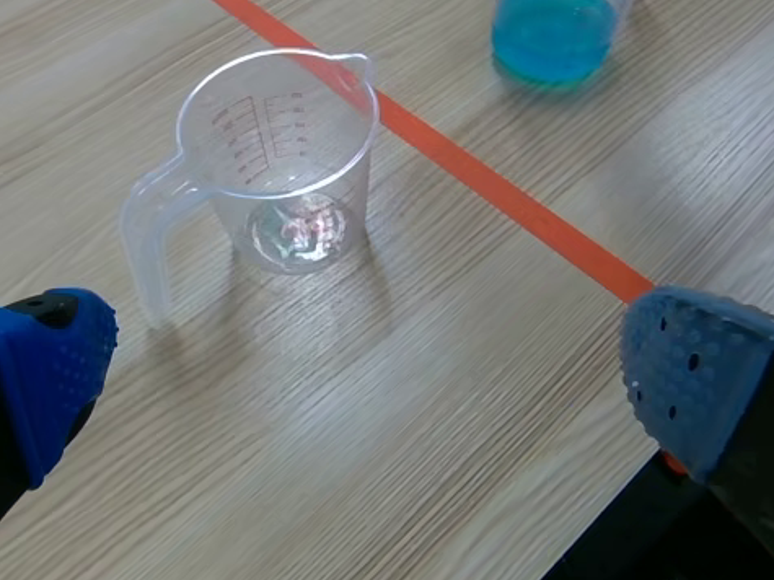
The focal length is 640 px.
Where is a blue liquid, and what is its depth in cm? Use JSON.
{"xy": [553, 31], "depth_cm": 37.5}
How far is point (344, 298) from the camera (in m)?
0.342
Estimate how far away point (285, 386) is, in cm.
31.8
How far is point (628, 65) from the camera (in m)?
0.416
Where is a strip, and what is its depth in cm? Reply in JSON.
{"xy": [528, 212], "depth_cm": 36.0}
